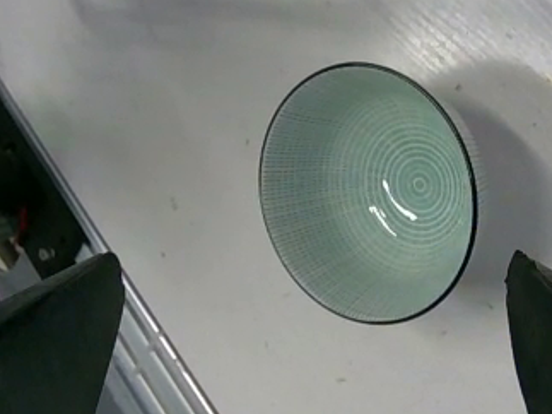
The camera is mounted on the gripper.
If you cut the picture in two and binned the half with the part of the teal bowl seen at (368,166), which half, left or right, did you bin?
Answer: right
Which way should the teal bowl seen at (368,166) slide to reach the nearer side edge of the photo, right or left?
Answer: right
